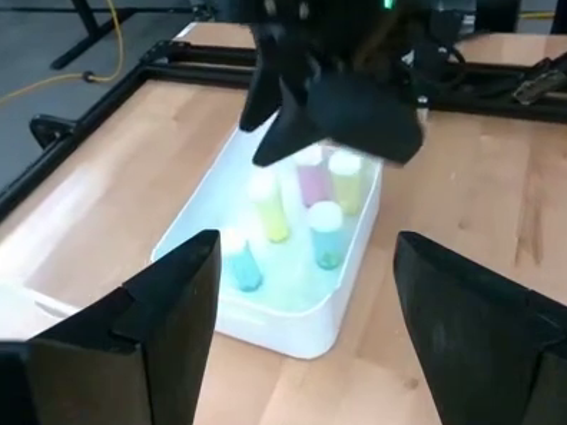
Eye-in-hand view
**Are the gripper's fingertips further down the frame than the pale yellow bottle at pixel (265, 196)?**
yes

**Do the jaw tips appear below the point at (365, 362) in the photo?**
no

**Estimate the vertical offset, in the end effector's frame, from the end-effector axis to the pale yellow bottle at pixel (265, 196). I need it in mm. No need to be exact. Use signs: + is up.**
-99

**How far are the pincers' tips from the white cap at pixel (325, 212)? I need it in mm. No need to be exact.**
262

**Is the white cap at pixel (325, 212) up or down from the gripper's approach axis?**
down

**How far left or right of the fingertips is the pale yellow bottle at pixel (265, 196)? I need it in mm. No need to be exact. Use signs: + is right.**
-10

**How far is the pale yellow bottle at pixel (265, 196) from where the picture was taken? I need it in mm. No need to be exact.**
410

